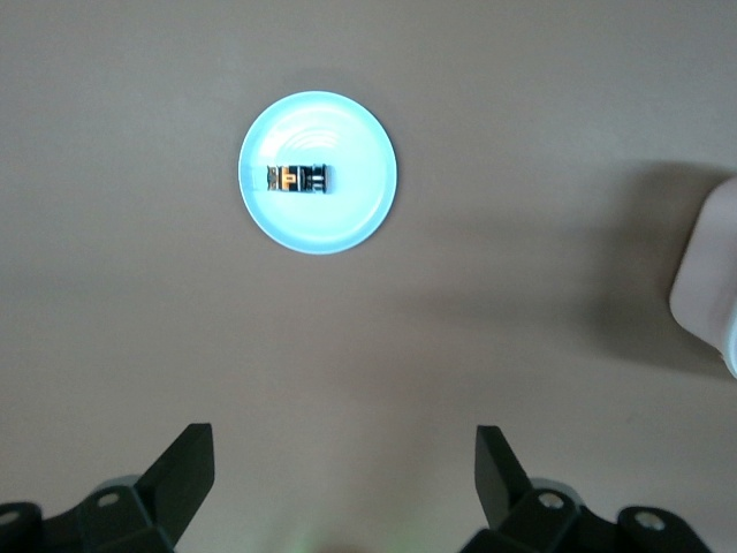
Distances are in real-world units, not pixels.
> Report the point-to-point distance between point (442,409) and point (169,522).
Best guess: 52.4 cm.
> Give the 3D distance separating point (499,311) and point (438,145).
They're about 22.3 cm apart.
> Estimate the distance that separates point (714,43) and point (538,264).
approx 30.7 cm
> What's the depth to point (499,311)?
I'd say 57.6 cm.
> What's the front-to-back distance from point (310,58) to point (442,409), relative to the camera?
by 10.4 cm
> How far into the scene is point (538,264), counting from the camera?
Approximately 56.0 cm.
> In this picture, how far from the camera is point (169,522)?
Depth: 12.2 cm.
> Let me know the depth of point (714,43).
Point (714,43) sits about 49.6 cm away.
